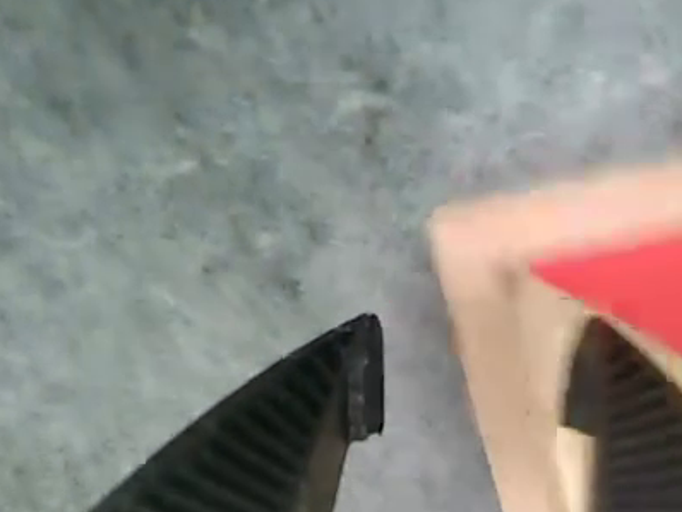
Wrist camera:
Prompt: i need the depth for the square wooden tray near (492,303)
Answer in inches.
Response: ~5.1 inches.

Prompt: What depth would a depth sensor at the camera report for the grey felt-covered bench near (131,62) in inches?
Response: ~4.9 inches.

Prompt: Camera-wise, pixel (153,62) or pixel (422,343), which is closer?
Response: Pixel (153,62).

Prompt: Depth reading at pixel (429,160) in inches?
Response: ~5.0 inches.

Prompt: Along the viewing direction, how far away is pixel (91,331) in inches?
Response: ~6.0 inches.

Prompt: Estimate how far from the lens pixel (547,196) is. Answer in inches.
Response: ~4.7 inches.

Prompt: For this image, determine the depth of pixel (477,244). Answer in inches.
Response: ~4.9 inches.

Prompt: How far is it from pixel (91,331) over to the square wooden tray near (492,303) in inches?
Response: ~3.0 inches.

